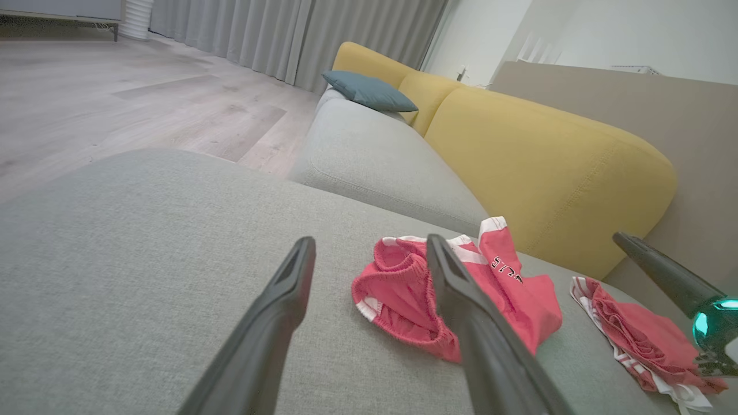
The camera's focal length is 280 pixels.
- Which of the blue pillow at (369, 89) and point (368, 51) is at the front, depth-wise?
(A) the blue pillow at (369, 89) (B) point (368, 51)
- (A)
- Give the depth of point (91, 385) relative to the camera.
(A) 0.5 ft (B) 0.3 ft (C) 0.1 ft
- (A)
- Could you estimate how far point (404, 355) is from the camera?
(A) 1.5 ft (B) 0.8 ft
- (B)
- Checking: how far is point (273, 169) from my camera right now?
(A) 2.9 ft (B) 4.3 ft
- (B)
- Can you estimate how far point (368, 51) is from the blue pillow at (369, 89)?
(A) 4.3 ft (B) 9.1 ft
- (A)
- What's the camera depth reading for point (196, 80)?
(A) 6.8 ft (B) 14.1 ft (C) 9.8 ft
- (A)
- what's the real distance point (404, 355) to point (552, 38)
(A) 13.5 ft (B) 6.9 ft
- (B)
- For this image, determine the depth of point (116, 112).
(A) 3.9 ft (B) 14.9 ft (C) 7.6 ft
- (A)
